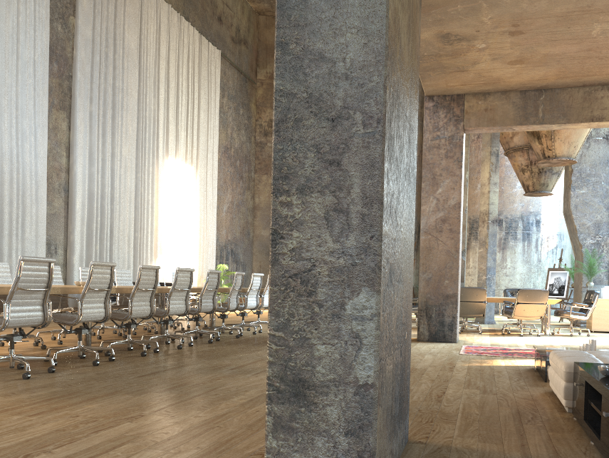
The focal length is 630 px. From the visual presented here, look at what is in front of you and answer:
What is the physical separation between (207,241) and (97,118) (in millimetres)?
6758

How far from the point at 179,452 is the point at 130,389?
6.29ft

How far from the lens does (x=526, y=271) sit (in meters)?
22.2

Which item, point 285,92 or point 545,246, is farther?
point 545,246

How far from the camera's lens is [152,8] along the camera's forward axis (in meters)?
17.6

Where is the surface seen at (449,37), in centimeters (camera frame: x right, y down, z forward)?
(174, -227, 784)

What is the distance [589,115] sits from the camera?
9.44 metres

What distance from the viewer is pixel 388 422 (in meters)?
2.60

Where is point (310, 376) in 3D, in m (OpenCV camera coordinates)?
(0.02, 0.57, 2.39)

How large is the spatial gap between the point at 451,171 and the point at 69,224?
28.3 feet

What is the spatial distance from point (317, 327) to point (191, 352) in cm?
527

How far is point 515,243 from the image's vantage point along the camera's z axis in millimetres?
22339

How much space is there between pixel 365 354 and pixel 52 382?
11.7 feet

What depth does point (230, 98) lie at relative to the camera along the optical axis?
23.2 meters

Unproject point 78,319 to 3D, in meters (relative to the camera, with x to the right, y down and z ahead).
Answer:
(-2.17, 0.87, 5.94)

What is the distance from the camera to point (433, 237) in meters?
9.89

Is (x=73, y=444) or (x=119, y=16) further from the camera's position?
(x=119, y=16)

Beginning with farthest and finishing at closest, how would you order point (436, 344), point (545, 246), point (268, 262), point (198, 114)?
point (268, 262), point (545, 246), point (198, 114), point (436, 344)

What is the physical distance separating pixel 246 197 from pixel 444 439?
2157 centimetres

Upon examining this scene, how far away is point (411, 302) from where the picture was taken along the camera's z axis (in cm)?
335

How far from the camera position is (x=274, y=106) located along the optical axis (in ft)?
8.30

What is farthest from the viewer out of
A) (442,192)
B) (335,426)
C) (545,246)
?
(545,246)

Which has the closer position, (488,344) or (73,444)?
(73,444)
